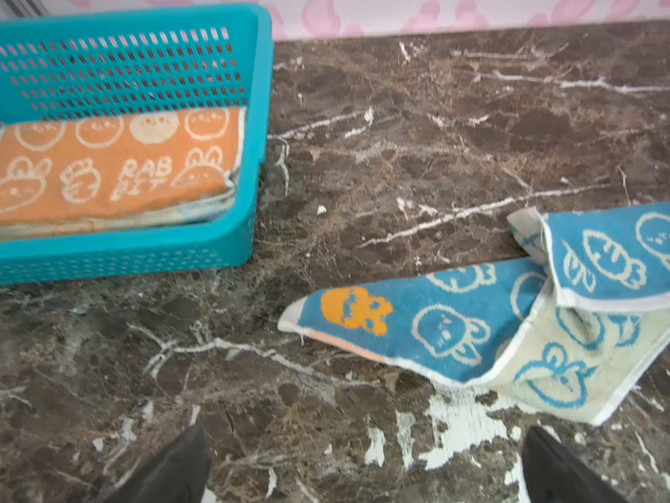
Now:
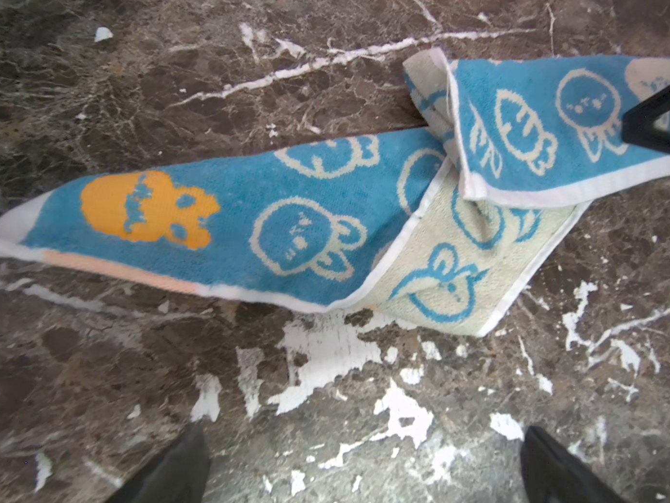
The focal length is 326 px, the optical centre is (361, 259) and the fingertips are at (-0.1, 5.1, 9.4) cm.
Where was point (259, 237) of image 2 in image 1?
[418, 330]
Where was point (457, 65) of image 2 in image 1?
[548, 216]
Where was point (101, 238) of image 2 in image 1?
[331, 325]
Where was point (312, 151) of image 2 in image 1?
[450, 274]
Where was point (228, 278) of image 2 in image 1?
[403, 354]
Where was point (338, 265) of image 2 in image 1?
[470, 354]
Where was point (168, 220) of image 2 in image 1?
[364, 316]
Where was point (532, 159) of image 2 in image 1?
[624, 278]
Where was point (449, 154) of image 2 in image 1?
[549, 276]
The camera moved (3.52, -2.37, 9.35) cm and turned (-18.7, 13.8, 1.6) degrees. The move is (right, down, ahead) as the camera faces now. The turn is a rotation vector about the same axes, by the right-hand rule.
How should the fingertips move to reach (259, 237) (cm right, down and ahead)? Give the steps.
In image 1: (418, 330)
Lens distortion: small
Corrected for the turn = (418, 330) rotated by (18.7, -13.8, -1.6) degrees = (338, 221)
Disparity in x = 338 − 259 = 79 px
Pixels from centre = 338 − 361 = -23 px
Depth = (focal length × move right − pixels from centre × move ahead) / disparity = (326 × 3.52 − (-23) × 9.35) / 79 = (1147.52 − (-215.05)) / 79 = 1362.57 / 79 = 17.2 cm
Right of the camera ≈ -5.3 cm
Down from the camera ≈ -1.0 cm
Offset = (right, down, depth) − fingertips = (-5.3, -1.0, 17.2) − (-0.1, 5.1, 9.4) = (-5.2, -6.1, 7.8) cm
Between the fingers? no
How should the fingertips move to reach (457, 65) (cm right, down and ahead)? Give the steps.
In image 1: (548, 216)
Lens distortion: small, but non-square pixels can throw off triangulation
Depth by eye ≈ 21.4 cm
Right of the camera ≈ 6.4 cm
Down from the camera ≈ -11.9 cm
Offset = (right, down, depth) − fingertips = (6.4, -11.9, 21.4) − (-0.1, 5.1, 9.4) = (6.5, -17.0, 12.0) cm
Between the fingers? no
